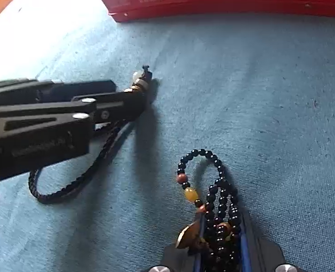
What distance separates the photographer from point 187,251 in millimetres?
89

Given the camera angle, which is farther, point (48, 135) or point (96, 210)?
point (96, 210)

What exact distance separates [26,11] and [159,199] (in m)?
0.71

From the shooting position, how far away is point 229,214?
0.12 m

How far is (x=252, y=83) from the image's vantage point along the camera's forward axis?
15.9 cm

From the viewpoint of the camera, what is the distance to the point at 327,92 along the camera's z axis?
13.3cm

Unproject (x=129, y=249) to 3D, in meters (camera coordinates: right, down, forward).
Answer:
(-0.023, 0.062, 0.141)

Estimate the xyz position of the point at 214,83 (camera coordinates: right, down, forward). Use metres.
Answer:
(0.030, -0.034, 0.172)

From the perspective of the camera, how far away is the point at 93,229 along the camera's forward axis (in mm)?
158

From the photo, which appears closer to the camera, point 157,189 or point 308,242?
point 308,242

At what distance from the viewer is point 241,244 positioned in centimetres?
9.1

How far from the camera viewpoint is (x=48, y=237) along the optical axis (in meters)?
0.17

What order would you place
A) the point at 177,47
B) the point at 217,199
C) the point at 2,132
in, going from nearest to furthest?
the point at 2,132 < the point at 217,199 < the point at 177,47

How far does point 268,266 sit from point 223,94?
4.39 inches

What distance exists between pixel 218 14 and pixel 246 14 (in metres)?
0.03

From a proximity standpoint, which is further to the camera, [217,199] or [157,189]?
[157,189]

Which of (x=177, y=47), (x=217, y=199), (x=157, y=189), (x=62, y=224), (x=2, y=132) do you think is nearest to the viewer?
(x=2, y=132)

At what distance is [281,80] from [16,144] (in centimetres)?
14.3

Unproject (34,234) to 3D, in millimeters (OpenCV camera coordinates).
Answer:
(-105, 71, 182)

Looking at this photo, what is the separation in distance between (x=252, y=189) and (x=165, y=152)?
57 mm

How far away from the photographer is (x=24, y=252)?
17.9cm

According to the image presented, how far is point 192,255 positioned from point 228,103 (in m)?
0.10

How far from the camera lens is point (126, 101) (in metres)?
0.18
